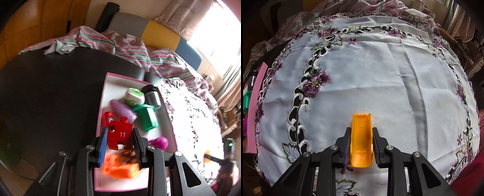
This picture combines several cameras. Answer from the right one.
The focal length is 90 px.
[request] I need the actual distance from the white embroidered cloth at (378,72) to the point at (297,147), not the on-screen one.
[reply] 19.7 cm
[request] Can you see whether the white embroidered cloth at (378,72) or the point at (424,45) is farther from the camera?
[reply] The point at (424,45)
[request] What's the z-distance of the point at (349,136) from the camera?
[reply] 10.2 cm
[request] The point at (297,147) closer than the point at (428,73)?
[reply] Yes
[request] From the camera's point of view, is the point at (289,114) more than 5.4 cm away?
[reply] Yes
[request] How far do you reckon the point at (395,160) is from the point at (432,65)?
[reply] 26.0 cm
